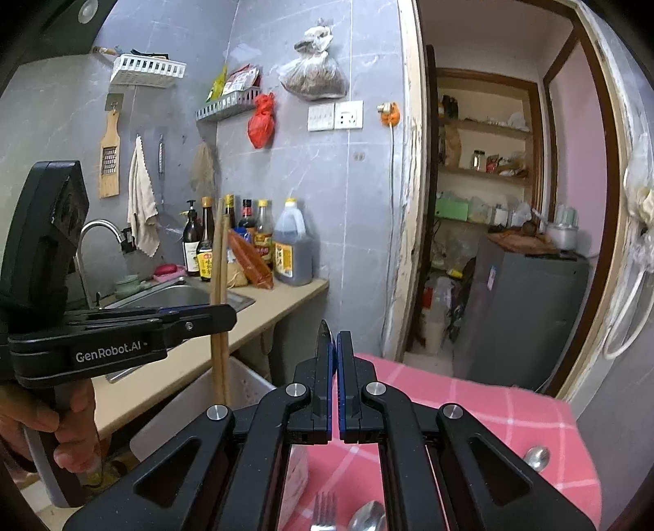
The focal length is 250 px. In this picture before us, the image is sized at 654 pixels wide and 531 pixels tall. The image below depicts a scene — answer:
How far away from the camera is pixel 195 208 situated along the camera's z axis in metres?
0.750

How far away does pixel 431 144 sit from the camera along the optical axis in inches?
48.72

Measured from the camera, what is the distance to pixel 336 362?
0.341 feet

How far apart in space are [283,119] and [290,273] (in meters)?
0.506

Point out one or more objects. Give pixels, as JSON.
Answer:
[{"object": "pink checked tablecloth", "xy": [469, 404]}, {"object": "fork", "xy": [324, 507]}]

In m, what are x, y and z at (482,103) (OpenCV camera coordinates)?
(1.194, -1.337, 1.336)

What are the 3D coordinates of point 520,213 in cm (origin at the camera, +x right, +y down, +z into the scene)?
(134.1, -43.5, 134.2)

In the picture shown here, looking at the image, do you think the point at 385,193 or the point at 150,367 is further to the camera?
the point at 385,193

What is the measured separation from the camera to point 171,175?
732 millimetres

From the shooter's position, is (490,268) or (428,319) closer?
(490,268)

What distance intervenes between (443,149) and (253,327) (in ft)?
5.848

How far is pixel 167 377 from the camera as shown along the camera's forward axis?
0.343m

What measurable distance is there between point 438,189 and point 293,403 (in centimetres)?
202.4

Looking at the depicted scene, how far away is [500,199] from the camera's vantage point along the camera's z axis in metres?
1.541

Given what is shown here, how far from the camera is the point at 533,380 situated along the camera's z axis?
862 millimetres

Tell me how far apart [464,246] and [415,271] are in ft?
4.200

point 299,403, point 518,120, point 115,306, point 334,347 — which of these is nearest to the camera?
point 299,403

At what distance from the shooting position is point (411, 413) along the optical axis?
2.54 inches
